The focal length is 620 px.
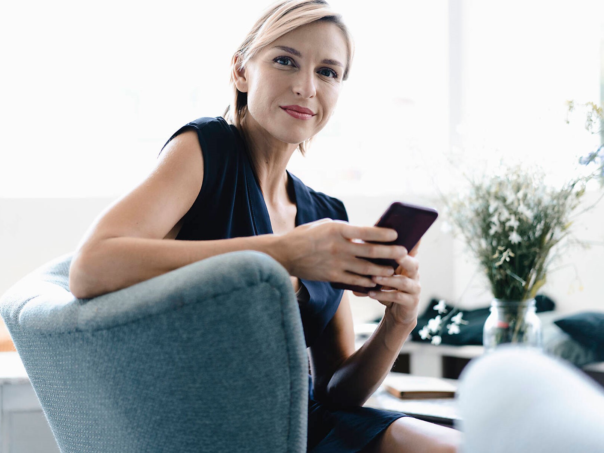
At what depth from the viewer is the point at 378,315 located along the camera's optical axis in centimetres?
373

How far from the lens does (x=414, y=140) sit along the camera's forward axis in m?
3.77

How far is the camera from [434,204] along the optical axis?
3703 mm

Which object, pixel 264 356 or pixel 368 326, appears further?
pixel 368 326

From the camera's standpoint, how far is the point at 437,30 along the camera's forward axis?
13.5 ft

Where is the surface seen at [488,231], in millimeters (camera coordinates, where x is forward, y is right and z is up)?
(1461, 441, -12)

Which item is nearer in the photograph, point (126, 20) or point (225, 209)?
point (225, 209)

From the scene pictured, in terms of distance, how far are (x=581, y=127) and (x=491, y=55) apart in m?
1.52

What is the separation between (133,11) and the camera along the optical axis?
12.5 ft

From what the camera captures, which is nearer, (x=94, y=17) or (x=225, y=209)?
(x=225, y=209)

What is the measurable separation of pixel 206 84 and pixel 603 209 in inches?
95.5

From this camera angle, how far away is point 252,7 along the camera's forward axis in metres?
3.96

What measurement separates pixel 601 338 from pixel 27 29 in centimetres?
346

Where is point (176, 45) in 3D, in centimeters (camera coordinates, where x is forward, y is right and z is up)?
(388, -79, 114)

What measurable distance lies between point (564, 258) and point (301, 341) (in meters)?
2.97

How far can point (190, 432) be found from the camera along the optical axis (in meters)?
0.62

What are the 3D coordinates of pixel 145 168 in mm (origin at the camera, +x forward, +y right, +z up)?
(3765, -960, 353)

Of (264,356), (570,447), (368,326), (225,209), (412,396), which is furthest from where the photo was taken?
(368,326)

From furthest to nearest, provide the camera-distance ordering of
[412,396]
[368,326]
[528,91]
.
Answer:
[528,91] > [368,326] > [412,396]

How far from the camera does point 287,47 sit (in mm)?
1145

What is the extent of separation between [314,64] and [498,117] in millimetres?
2763

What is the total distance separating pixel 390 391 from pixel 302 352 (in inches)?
49.9

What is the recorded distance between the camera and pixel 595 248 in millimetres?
3173
